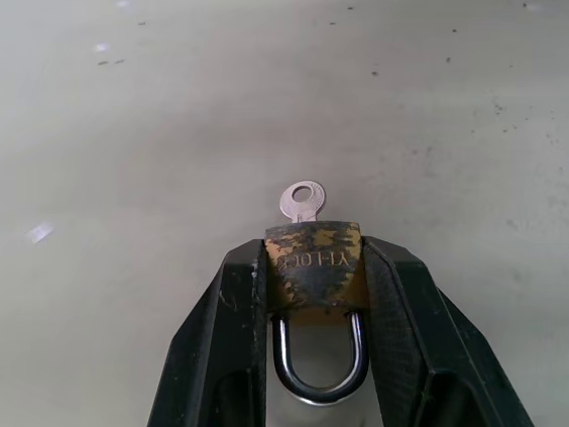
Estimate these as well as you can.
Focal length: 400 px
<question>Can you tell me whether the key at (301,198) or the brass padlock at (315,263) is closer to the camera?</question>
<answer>The brass padlock is the nearer one.</answer>
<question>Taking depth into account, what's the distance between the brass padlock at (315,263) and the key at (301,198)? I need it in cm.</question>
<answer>Looks like 2.8 centimeters.</answer>
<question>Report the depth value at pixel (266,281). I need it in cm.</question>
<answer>Maybe 8.7 centimeters.</answer>
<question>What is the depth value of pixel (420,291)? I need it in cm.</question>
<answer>Its depth is about 7.1 centimeters.</answer>
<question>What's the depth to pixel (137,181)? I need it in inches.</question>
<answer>Pixel (137,181) sits about 4.6 inches away.</answer>
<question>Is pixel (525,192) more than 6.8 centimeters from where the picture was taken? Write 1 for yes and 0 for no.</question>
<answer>1</answer>
